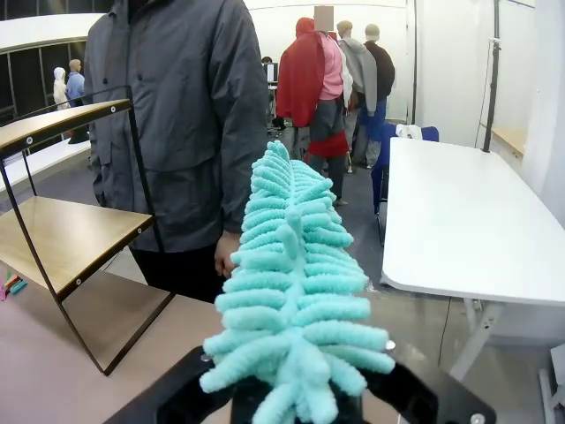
Pixel 54,314 vs pixel 515,77, which is nearer the lens?
Going with pixel 54,314.

Nearer to camera: pixel 531,335, or pixel 81,140?
Going with pixel 531,335.

Find the depth of pixel 315,147.
Depth: 2.31 m.

Which of pixel 208,23 and pixel 447,129 is the camera farther from?
Pixel 447,129 is further away.

Based on this photo, what's the distance between pixel 54,314 and pixel 208,23?
Roughly 0.64 m in a straight line.

